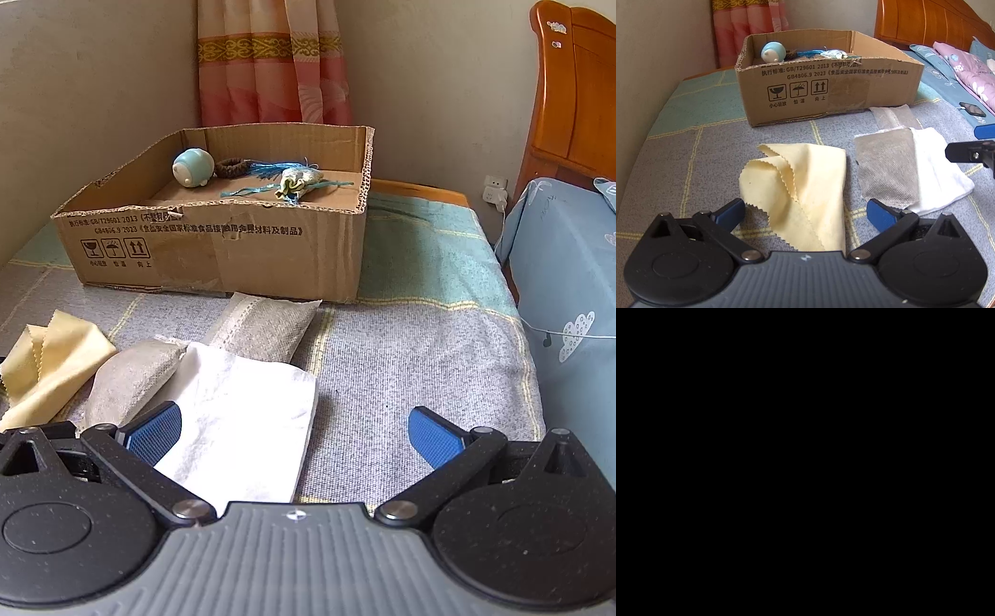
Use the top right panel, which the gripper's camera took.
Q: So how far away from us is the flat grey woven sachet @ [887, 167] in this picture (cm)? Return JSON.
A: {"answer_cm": 14.4}
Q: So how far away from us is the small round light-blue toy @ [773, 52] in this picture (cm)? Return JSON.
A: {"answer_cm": 29.6}
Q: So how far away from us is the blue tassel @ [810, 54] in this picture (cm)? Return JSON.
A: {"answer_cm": 37.5}
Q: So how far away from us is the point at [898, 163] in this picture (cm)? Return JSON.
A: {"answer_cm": 14.0}
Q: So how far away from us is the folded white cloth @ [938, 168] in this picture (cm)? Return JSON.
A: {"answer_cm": 16.4}
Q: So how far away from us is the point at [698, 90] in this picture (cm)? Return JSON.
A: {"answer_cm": 30.1}
